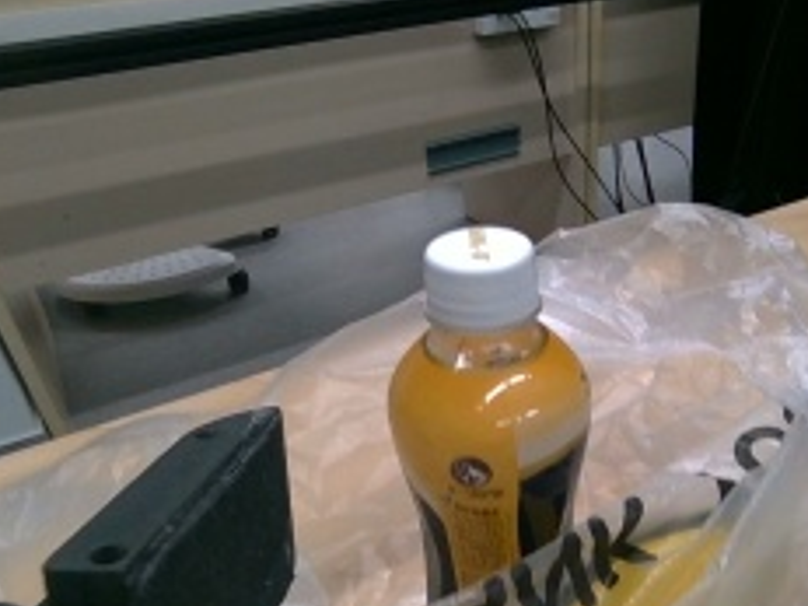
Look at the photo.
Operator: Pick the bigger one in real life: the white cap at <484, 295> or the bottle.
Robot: The bottle
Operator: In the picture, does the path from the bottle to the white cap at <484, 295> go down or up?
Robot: Up
